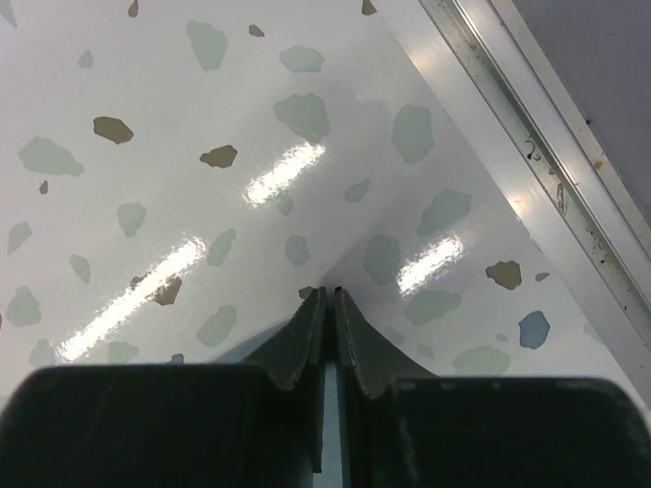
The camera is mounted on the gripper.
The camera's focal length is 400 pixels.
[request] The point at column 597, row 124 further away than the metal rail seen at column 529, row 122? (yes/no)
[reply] yes
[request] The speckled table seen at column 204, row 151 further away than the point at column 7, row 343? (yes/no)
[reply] no
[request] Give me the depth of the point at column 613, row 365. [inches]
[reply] Depth: 6.2 in.
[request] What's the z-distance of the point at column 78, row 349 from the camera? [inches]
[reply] Roughly 6.4 in.
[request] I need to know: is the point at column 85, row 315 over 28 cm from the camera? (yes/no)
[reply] no
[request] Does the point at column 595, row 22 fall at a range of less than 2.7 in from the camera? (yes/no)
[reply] no
